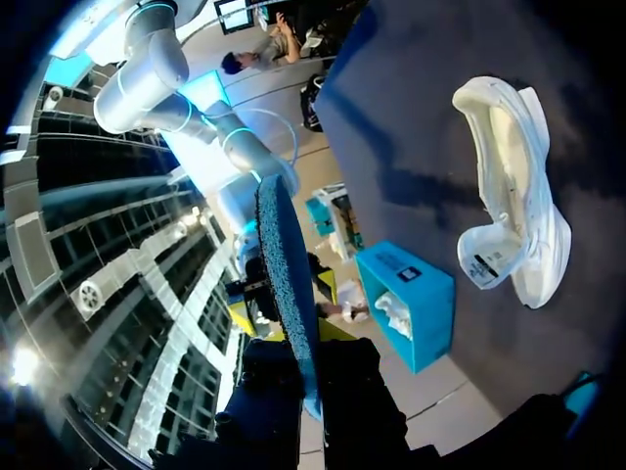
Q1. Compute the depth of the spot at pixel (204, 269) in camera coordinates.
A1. 5.62 m from the camera.

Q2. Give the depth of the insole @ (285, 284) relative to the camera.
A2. Depth: 0.07 m.

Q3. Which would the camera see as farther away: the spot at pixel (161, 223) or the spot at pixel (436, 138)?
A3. The spot at pixel (161, 223).

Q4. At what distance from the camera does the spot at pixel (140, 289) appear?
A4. Roughly 3.25 m.

